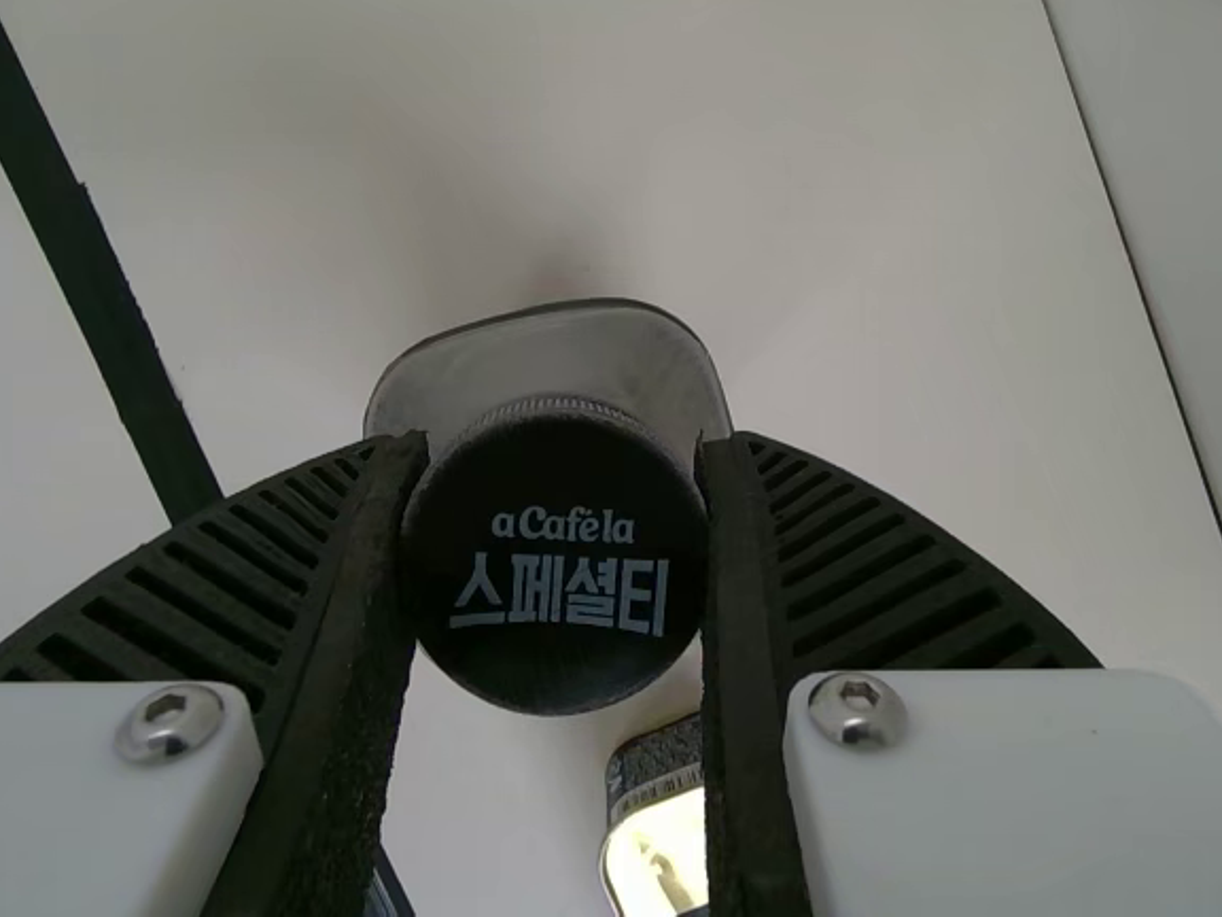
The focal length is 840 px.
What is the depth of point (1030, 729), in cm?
6.1
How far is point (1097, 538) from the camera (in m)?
0.276
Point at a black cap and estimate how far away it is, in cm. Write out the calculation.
Position in the image: (554, 631)
Endpoints: (553, 398), (553, 714)
Apparent size = 714 - 398 = 316 px
Actual size ≈ 3.7 cm
Depth = focal length × actual size / apparent size = 840 × 3.7 / 316 = 9.8 cm
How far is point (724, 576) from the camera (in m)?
0.087
